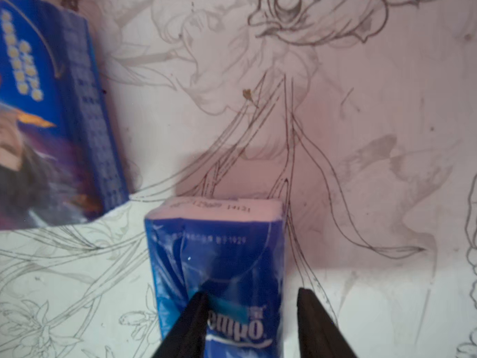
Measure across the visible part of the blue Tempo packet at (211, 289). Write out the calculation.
Real size ~ 4.7 cm
Opposite edges: (154, 289), (282, 289)
Size in the image = 282 - 154 = 128 px
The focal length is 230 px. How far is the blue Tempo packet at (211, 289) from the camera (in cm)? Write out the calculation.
Distance from the camera = focal length * real size / size in the image = 230 * 4.7 / 128 = 8.4 cm
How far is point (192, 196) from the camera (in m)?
0.107
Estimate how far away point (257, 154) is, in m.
0.102
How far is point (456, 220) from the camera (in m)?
0.099
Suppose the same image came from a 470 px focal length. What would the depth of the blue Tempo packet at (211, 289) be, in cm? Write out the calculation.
Distance from the camera = focal length * real size / size in the image = 470 * 4.7 / 128 = 17.3 cm
